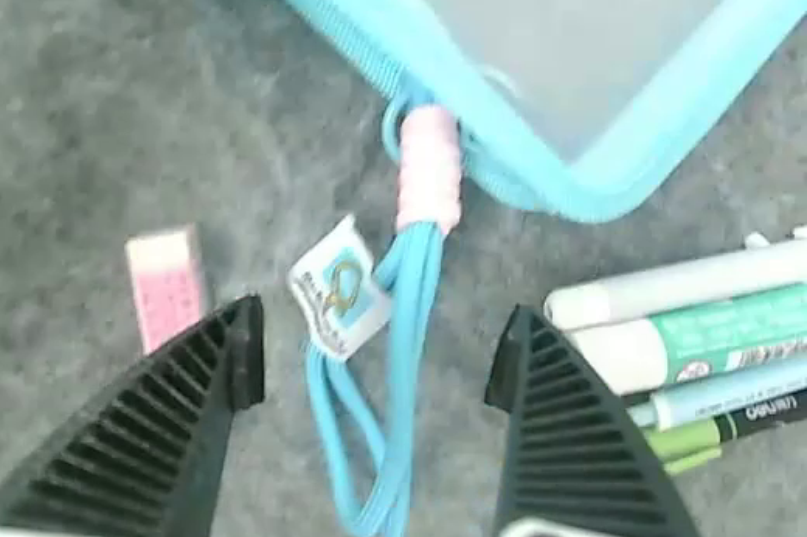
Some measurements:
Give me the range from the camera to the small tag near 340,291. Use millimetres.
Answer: 193 millimetres
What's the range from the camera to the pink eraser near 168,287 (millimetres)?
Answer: 177 millimetres
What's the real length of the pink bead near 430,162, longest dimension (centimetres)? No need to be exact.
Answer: 3 centimetres
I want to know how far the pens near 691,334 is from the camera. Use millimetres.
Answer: 188 millimetres
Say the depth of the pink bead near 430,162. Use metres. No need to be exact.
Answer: 0.17 metres
